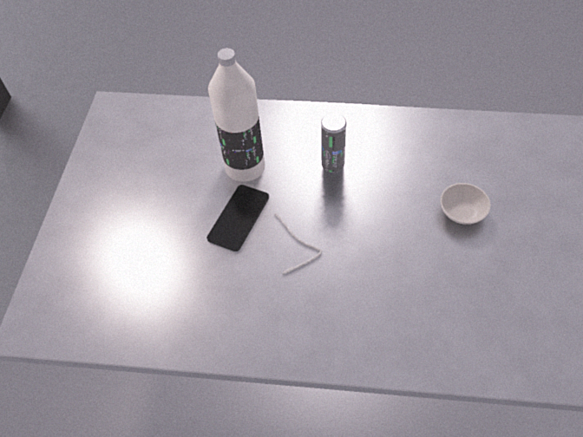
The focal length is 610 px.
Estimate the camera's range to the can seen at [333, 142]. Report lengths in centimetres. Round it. 122 cm
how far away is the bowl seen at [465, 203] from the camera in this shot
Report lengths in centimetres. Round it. 124 cm
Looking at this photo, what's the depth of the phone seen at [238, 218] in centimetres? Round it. 124 cm
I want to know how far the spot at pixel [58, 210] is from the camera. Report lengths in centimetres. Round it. 129 cm
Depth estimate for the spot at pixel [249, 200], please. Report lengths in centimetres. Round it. 127 cm
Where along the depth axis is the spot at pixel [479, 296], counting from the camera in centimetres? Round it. 113 cm
